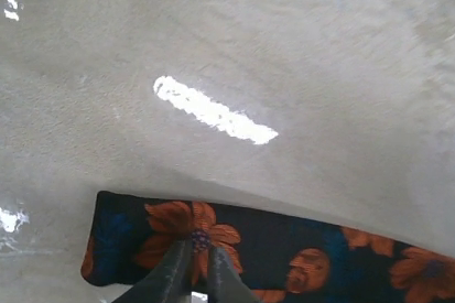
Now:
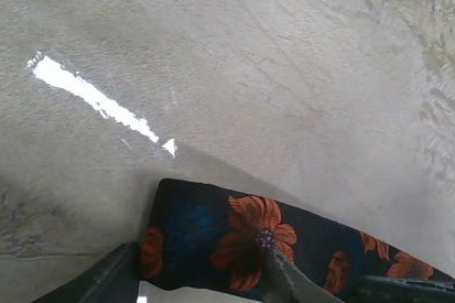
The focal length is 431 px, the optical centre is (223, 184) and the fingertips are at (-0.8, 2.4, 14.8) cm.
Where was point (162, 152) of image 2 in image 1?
[112, 161]
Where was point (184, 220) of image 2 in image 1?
[107, 228]
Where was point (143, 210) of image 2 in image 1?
[93, 215]
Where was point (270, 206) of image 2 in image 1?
[199, 209]
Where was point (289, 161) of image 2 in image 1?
[251, 159]
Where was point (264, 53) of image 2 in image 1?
[206, 60]
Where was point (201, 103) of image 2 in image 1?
[144, 114]
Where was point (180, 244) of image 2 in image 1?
[105, 247]
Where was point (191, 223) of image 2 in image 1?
[112, 229]
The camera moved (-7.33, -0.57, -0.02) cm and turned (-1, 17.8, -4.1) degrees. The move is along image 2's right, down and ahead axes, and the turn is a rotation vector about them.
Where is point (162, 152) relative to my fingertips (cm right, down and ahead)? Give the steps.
Match in image 1: (112, 161)
Lens distortion: small
Without the rotation = (112, 161) rotated by (1, -17.8, 4.1) degrees = (-46, 135)
Disparity in x = -46 - 162 = -208 px
Pixels from centre = -46 - 223 = -269 px
Depth = (focal length * move right - pixels from centre * move ahead) / disparity = (431 * (-7.33) - (-269) * (-0.02)) / (-208) = (-3159.23 - 5.38) / (-208) = -3164.61 / (-208) = 15.2 cm
Right of the camera = (x - centre x) * depth / focal length = (162 - 223) * 15.2 / 431 = -2.2 cm
Down from the camera = (y - centre y) * depth / focal length = (152 - 184) * 15.2 / 431 = -1.1 cm
Offset = (right, down, depth) - fingertips = (-2.2, -1.1, 15.2) - (-0.8, 2.4, 14.8) = (-1.4, -3.5, 0.4) cm
If I closed now, would that point be between the fingertips? no
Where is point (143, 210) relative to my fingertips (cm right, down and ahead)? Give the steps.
Match in image 1: (93, 215)
Lens distortion: small
Without the rotation = (93, 215) rotated by (1, -17.8, 4.1) degrees = (-76, 196)
Disparity in x = -76 - 143 = -219 px
Pixels from centre = -76 - 223 = -299 px
Depth = (focal length * move right - pixels from centre * move ahead) / disparity = (431 * (-7.33) - (-299) * (-0.02)) / (-219) = (-3159.23 - 5.98) / (-219) = -3165.21 / (-219) = 14.5 cm
Right of the camera = (x - centre x) * depth / focal length = (143 - 223) * 14.5 / 431 = -2.7 cm
Down from the camera = (y - centre y) * depth / focal length = (210 - 184) * 14.5 / 431 = 0.9 cm
Offset = (right, down, depth) - fingertips = (-2.7, 0.9, 14.5) - (-0.8, 2.4, 14.8) = (-1.9, -1.5, -0.3) cm
If I closed now, would that point be between the fingertips? maybe
